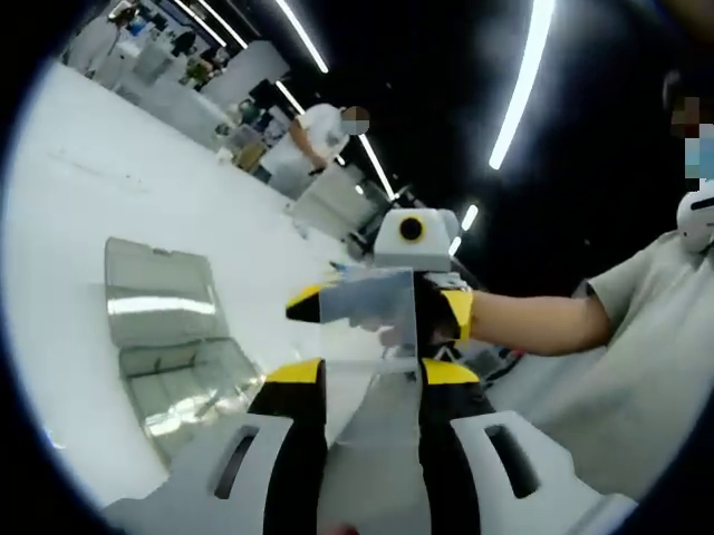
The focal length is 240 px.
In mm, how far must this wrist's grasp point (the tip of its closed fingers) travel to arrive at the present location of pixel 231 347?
211

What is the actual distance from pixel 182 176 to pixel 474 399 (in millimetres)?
778

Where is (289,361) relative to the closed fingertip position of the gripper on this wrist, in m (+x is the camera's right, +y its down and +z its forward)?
(-0.133, 0.128, 0.248)

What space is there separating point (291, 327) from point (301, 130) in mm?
1343

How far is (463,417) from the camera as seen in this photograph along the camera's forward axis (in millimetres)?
60

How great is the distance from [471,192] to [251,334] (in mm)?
4093

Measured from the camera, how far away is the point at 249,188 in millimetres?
991

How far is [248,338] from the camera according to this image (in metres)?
0.335

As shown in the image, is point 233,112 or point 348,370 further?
point 233,112

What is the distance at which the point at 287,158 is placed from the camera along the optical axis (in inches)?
54.49

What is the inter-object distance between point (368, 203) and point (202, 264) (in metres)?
1.577

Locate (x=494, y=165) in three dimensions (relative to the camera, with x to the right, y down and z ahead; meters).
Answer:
(1.383, -1.017, 2.148)

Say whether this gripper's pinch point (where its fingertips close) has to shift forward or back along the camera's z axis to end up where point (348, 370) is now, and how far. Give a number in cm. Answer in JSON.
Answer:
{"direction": "back", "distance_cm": 1.8}

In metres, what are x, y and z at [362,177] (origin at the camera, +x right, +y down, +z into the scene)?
(-0.109, -1.886, 5.242)

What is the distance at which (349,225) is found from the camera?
1838 millimetres

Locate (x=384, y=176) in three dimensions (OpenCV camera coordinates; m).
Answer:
(0.399, -1.883, 5.148)

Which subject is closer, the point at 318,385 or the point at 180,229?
the point at 318,385

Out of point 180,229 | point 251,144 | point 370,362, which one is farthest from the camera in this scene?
point 251,144

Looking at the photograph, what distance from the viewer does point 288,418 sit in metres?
0.060

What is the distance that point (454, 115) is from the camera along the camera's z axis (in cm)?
268.6

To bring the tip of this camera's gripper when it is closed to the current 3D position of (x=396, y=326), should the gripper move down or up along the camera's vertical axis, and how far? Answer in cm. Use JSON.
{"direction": "up", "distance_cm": 2.0}

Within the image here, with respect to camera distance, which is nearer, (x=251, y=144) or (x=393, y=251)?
(x=393, y=251)

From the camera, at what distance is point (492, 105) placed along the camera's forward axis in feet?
6.732

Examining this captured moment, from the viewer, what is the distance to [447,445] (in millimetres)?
52

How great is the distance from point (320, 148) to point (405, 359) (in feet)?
5.222

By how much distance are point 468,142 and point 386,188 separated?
2615 millimetres

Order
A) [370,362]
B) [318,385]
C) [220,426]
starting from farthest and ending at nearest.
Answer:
1. [370,362]
2. [318,385]
3. [220,426]
